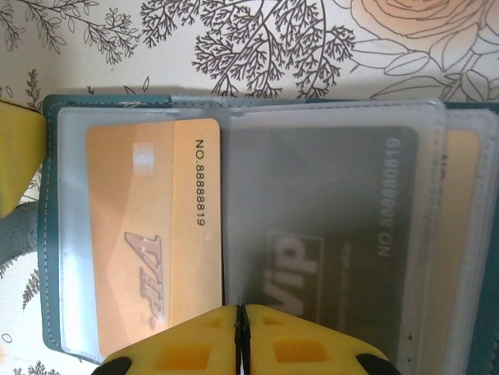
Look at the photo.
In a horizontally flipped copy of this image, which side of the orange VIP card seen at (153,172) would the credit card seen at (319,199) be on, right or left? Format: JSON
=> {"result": "left"}
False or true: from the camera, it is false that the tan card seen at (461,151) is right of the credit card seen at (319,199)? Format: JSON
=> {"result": "false"}
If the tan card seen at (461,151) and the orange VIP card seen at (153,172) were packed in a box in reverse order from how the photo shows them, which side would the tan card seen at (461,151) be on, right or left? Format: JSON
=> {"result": "left"}
